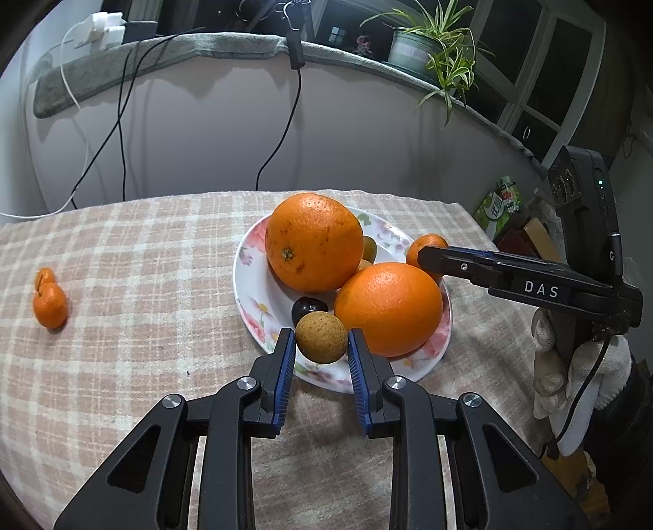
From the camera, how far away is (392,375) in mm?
83

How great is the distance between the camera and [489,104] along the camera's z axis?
46.28 inches

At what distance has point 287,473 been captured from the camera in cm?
11.1

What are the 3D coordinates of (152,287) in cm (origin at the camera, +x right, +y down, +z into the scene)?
(-13.6, 1.3, 16.9)

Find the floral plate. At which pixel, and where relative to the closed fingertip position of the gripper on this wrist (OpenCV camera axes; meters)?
(245, 261), offset (-0.054, -0.042, 0.041)

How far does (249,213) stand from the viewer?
0.839ft

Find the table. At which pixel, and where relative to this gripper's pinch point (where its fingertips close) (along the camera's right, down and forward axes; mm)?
(143,252), offset (-162, -51, 55)

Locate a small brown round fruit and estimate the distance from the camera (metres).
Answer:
[321,336], 0.112 metres

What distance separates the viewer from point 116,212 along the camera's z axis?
20.3 cm

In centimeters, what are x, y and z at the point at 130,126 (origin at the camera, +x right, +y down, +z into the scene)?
(-29.9, -22.6, 25.7)

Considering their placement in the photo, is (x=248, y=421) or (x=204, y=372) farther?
(x=204, y=372)

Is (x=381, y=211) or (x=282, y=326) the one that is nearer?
(x=282, y=326)

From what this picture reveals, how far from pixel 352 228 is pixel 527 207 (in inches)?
46.34

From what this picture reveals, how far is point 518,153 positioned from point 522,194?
27.6 centimetres

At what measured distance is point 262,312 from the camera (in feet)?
0.51

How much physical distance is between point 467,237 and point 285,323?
0.33 meters

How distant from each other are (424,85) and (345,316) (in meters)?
0.47

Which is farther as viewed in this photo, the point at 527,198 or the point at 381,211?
the point at 527,198

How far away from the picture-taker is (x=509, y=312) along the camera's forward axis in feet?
0.84

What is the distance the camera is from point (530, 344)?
229 millimetres
